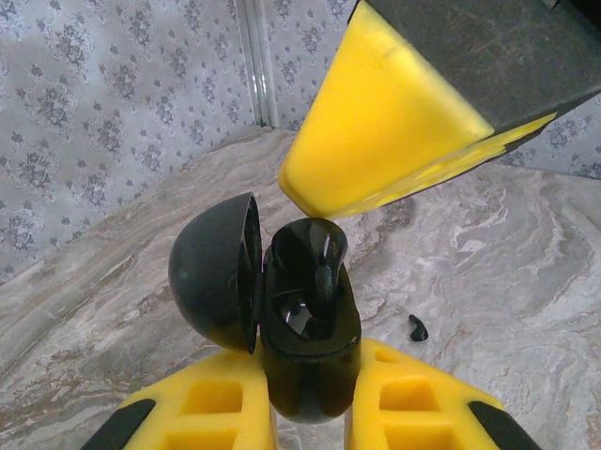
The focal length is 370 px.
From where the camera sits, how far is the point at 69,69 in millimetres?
493

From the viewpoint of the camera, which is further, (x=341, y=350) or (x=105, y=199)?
(x=105, y=199)

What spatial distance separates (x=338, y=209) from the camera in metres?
0.081

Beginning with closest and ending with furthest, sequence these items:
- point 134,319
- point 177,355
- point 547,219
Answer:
point 177,355 < point 134,319 < point 547,219

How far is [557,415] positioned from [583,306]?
0.436 feet

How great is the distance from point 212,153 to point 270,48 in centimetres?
27.0

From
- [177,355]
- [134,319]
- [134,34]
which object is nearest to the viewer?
[177,355]

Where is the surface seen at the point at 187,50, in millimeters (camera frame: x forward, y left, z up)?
(654, 210, 314)

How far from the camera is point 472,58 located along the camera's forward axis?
67 millimetres

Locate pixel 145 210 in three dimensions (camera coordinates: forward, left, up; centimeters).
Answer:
(56.8, 24.7, 2.3)

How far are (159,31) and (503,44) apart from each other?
661mm

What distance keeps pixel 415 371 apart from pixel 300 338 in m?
0.023

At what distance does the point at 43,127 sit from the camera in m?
0.481

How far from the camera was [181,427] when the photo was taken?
57 mm

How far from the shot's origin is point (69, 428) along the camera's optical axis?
305 mm

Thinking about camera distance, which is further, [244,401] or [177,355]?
[177,355]

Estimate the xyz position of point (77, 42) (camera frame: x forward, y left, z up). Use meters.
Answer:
(0.494, 0.309, 0.249)

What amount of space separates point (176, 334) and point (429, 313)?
0.851 ft

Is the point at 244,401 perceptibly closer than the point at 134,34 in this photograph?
Yes

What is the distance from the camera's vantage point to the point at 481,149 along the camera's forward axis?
0.251 ft

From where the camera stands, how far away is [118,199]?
600 mm

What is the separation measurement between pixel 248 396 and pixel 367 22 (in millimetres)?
70

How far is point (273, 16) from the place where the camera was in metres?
0.738
